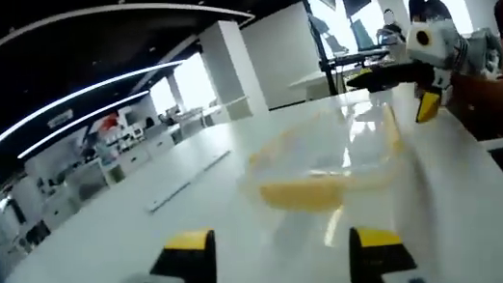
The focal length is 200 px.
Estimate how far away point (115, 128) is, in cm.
473.5
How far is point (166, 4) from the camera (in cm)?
239.7
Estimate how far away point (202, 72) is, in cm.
523.4
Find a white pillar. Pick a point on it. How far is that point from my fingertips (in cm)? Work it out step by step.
Where the fingertips would meet: pixel (275, 214), depth ≈ 12.4 cm
White pillar: pixel (229, 67), depth ≈ 439.7 cm
Forward = object depth - fingertip depth = 439.7 - 12.4 = 427.3 cm
Right of the fingertips ≈ -113.7 cm
Down from the fingertips ≈ -163.0 cm
Distance = √(forward² + right² + down²) = √(427.3² + (-113.7)² + (-163.0)²) = 471.3 cm
